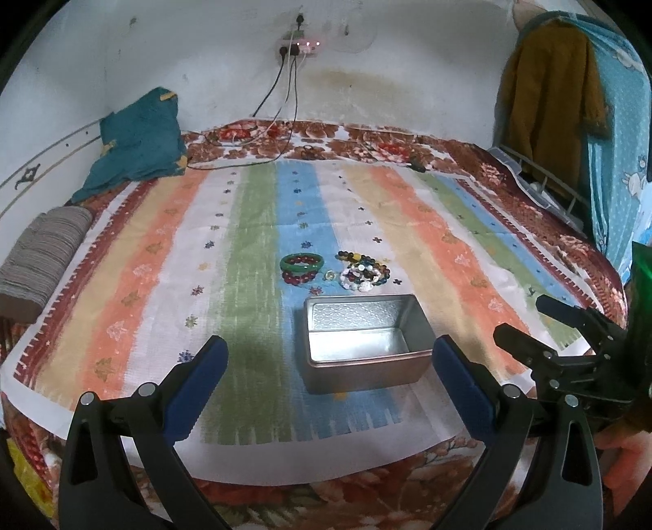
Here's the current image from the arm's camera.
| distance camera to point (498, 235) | 62.6 centimeters. |
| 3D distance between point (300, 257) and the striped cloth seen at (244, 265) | 10.0 centimeters. |
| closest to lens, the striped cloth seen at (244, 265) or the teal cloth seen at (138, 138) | The striped cloth. |
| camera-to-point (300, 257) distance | 44.5 centimeters. |
